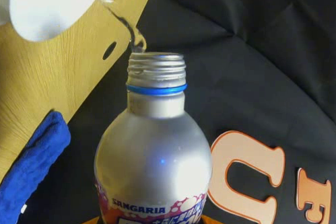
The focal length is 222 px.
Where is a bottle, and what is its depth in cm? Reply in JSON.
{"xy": [153, 159], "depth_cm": 9.1}
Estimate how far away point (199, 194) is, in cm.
10.2
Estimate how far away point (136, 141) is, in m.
0.094
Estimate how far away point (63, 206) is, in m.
0.461
